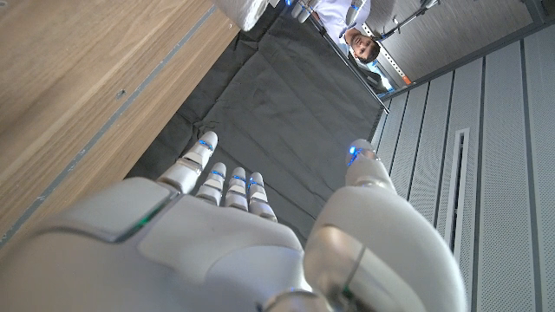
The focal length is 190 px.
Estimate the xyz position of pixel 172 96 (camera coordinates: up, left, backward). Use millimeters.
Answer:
(135, 231, -437)

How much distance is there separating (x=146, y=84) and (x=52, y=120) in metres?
0.14

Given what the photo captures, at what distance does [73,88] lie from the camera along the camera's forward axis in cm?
17.8

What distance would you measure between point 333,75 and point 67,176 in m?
1.01

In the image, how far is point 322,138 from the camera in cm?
94.2

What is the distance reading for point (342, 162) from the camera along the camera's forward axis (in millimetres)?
999

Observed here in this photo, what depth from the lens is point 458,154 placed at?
1.34 metres

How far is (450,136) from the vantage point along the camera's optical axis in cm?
144.7

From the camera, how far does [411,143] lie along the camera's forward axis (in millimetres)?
1703

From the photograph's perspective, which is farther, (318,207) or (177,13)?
(318,207)

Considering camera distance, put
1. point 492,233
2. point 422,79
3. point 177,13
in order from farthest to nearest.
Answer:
1. point 422,79
2. point 492,233
3. point 177,13

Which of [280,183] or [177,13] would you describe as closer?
[177,13]

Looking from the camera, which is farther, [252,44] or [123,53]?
[252,44]

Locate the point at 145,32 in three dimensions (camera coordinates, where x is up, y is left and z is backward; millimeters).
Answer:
(138, 149, -223)

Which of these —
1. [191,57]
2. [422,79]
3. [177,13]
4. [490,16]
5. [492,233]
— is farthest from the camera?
[422,79]

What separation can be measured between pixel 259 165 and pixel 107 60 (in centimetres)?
61.1

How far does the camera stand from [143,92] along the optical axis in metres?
0.30

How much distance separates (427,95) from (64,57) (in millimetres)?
2360

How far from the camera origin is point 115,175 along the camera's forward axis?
41.3 centimetres

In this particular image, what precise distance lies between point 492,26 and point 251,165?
1.99 m

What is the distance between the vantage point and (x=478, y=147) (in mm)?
1266

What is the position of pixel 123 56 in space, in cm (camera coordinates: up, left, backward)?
(10.7, 16.6, -21.3)

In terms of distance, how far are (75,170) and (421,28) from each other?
2245 millimetres
